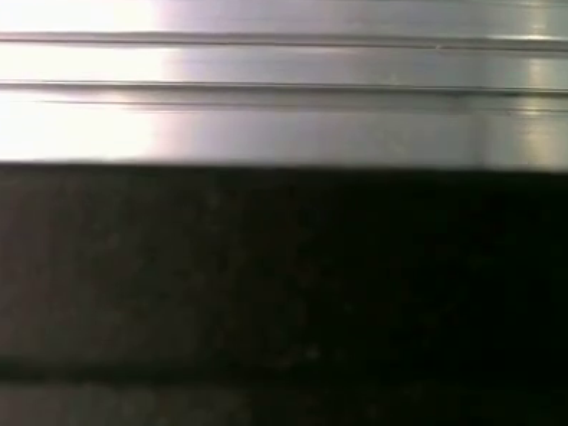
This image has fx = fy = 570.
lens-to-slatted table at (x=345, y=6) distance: 20 centimeters
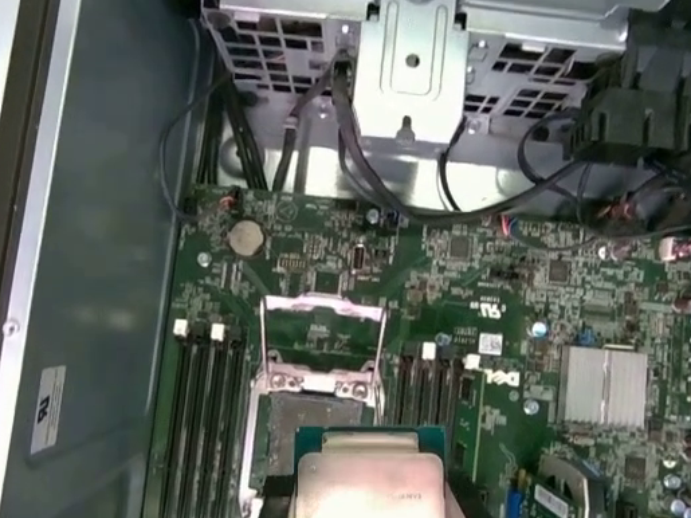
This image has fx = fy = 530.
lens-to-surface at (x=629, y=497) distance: 29 centimeters
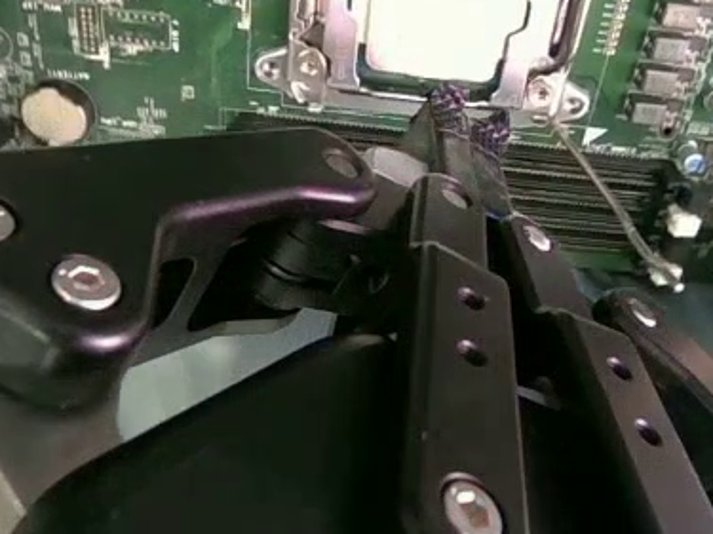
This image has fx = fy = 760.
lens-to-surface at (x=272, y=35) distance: 22 centimeters
